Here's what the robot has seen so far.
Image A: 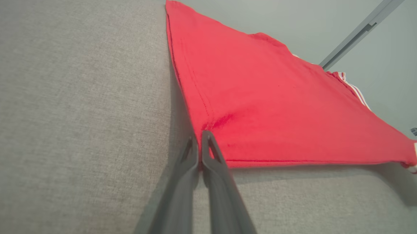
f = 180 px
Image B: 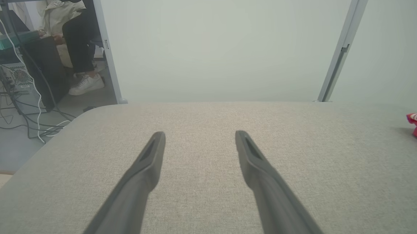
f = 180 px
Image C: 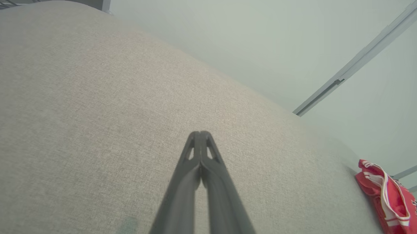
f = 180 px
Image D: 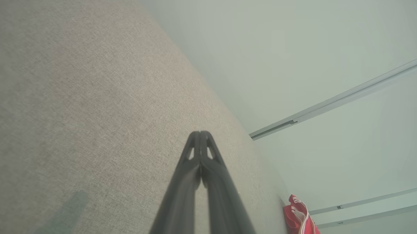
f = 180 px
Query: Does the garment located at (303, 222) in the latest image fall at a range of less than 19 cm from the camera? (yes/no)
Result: No
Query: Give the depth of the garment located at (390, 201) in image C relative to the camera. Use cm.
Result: Roughly 38.3 cm
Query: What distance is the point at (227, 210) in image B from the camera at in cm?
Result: Roughly 23.7 cm
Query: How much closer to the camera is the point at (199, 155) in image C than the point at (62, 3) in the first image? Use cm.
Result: 10.5 cm
